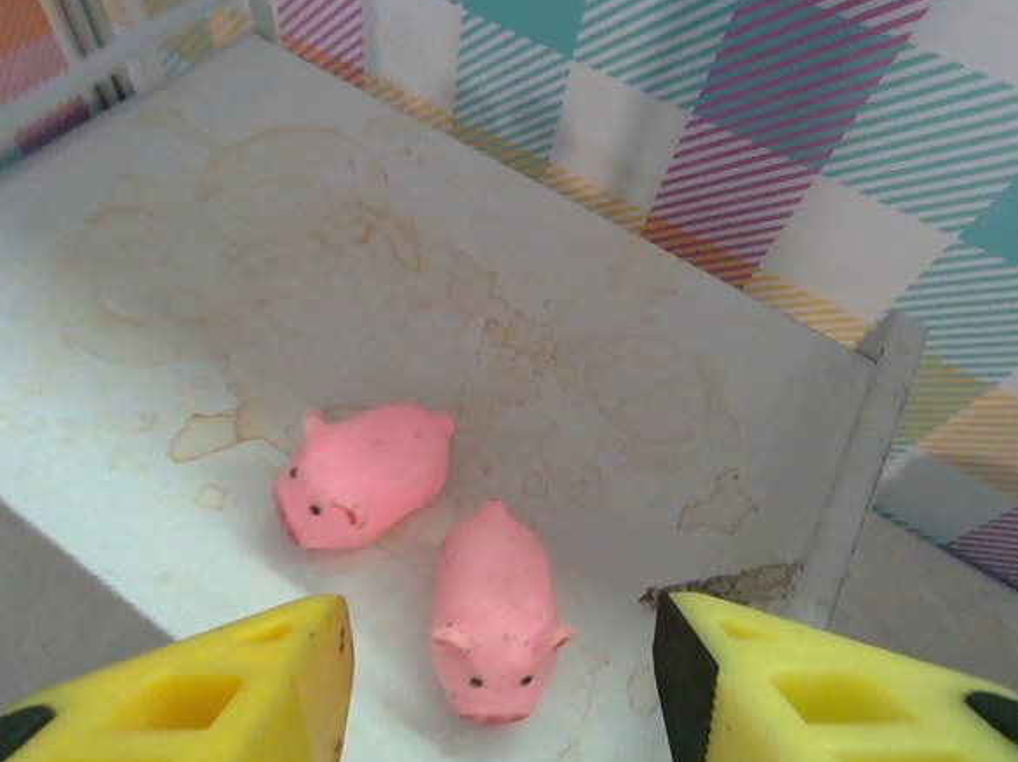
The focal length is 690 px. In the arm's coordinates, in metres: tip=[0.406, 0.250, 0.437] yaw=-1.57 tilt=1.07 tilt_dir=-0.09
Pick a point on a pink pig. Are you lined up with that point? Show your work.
Pink pig: at (498, 634)
Spot straight below the gripper: (451, 710)
Error right in the image ≈ 0.009 m
Error up in the image ≈ 0.013 m
Image right, in the arm's axes = (cos(yaw), sin(yaw)) = (cos(-1.57), sin(-1.57)) = (0.001, -1.000)
Image up, in the arm's axes = (-sin(yaw), cos(yaw)) = (1.000, 0.001)
Move = error right · image right + error up · image up = 0.009 · (0.001, -1.000) + 0.013 · (1.000, 0.001) = (0.013, -0.009) m
Target = tip + move = (0.406, 0.250) + (0.013, -0.009) = (0.419, 0.241) m
Distance to move = √(0.013² + (-0.009)²) = 0.016 m
Lined up (within 0.02 m)? 0.016 < 0.02, so yes
